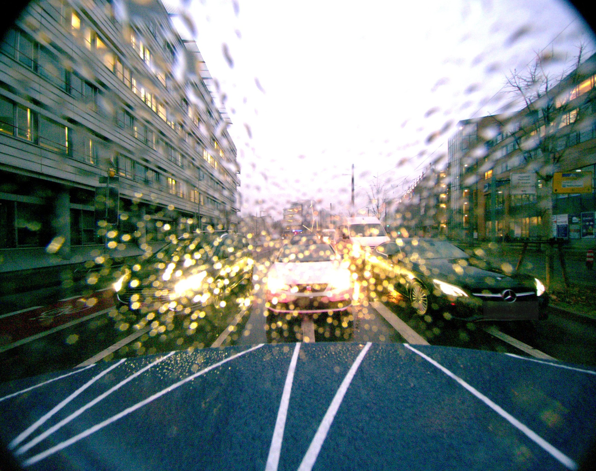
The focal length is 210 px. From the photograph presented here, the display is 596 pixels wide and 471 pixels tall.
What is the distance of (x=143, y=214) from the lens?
16946mm

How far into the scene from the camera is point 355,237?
10213 mm

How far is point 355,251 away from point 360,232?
2.27m

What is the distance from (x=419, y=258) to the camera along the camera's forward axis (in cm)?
546

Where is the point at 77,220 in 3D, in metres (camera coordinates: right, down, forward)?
(-13.26, -1.04, 12.50)

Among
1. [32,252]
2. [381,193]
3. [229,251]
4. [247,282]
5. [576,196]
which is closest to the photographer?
[229,251]

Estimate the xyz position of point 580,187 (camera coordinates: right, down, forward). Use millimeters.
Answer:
(26929, -4864, 20071)

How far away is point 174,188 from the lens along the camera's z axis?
21405mm

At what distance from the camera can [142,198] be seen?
16.2 m

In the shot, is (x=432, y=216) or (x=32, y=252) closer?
(x=32, y=252)

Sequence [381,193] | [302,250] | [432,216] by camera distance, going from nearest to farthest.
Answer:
[302,250]
[381,193]
[432,216]

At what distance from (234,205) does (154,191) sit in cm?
2790

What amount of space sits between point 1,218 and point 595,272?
26.0 m

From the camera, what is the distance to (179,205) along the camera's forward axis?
21.6 metres

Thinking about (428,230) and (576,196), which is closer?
(576,196)

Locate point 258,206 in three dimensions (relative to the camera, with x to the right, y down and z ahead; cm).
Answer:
(-927, -706, 4747)

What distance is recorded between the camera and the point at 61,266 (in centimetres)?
1068

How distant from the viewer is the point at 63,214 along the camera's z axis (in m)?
10.9

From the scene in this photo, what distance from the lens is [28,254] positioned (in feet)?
32.5

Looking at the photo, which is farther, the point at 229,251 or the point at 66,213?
the point at 66,213

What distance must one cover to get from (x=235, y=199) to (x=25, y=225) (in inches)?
1487

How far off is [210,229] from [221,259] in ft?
103

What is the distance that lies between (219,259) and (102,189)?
34.4ft
